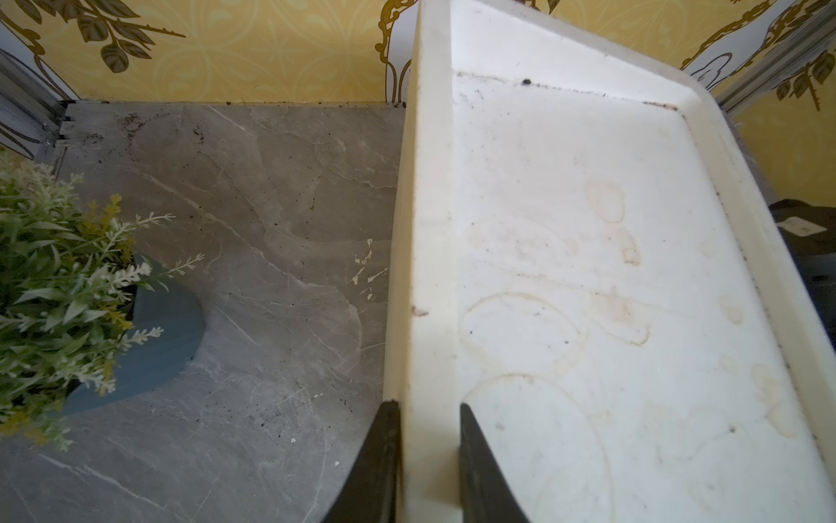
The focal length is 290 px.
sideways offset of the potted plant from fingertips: 7.6 inches left
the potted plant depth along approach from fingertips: 2.9 inches
